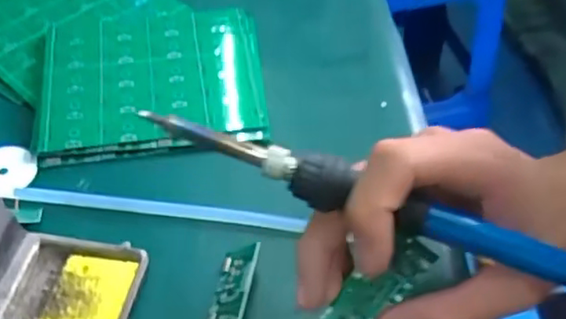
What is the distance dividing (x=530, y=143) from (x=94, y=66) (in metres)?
1.357

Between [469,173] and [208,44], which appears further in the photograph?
[208,44]

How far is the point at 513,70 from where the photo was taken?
1594 mm

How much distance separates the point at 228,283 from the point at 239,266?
0.034 feet

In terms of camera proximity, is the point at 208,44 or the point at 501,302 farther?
the point at 208,44

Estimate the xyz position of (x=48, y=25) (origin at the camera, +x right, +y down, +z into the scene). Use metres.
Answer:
(-0.175, -0.099, 0.473)

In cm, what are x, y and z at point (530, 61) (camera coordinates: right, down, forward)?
(61.9, -24.1, 161.0)

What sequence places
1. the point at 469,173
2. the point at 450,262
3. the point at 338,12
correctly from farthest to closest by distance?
the point at 338,12 > the point at 450,262 > the point at 469,173

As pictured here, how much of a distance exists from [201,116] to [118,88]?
6.0 cm

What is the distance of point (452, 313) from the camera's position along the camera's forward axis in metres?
0.252

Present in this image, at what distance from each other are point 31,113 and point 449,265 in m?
0.299

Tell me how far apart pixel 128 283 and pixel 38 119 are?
0.154m

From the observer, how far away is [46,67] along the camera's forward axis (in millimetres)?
442

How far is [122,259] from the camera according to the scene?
331 mm

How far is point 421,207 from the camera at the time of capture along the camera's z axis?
0.244m

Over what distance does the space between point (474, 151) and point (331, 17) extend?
0.955 feet

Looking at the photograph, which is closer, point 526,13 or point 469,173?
point 469,173

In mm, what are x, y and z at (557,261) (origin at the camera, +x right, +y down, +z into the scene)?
(107, 40, 245)

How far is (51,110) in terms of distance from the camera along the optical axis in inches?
16.09

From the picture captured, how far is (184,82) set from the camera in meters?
0.431

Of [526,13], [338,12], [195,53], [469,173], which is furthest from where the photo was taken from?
[526,13]

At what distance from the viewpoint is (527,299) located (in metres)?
0.253

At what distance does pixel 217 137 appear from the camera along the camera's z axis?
24.8 cm
